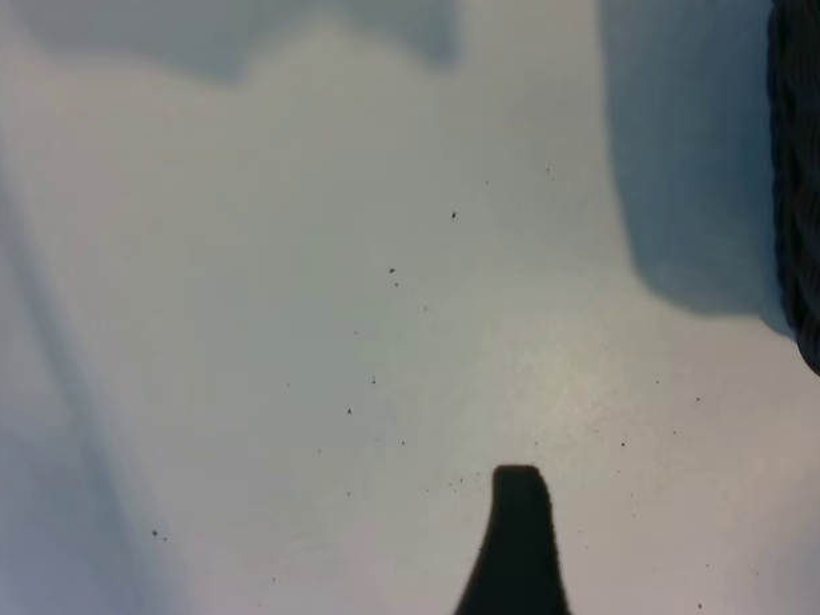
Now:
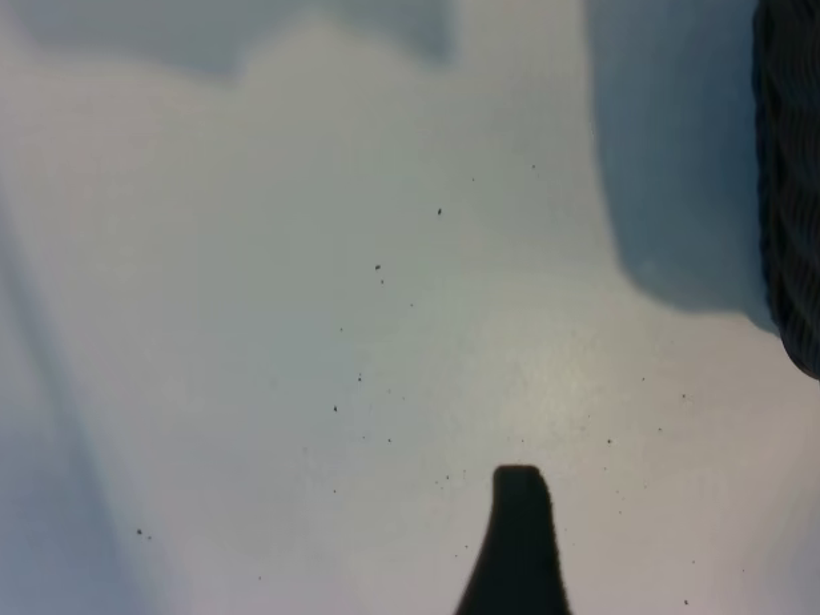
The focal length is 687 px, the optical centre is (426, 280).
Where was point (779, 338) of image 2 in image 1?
[794, 342]
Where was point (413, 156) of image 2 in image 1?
[427, 160]
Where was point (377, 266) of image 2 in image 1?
[390, 271]
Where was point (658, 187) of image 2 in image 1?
[672, 190]
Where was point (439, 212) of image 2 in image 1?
[452, 216]
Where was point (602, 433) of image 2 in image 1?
[616, 436]
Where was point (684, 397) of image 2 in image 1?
[698, 400]
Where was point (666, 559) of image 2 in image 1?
[680, 563]
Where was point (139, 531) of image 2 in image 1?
[154, 533]
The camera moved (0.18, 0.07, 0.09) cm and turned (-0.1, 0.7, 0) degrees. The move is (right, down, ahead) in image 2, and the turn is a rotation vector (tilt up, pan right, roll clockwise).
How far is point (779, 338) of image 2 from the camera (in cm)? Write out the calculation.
Match in image 1: (794, 342)
Lens distortion: small
Corrected for the turn = (794, 342) rotated by (0.1, -0.7, 0) degrees = (783, 340)
Parallax in x = 783 - 779 = 4 px, too small to triangulate
Depth by eye ≈ 23.3 cm
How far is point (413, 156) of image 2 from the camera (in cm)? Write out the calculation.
Match in image 1: (427, 160)
Lens distortion: small
Corrected for the turn = (427, 160) rotated by (0.1, -0.7, 0) degrees = (419, 159)
Parallax in x = 419 - 413 = 6 px, too small to triangulate
Depth by eye ≈ 20.7 cm
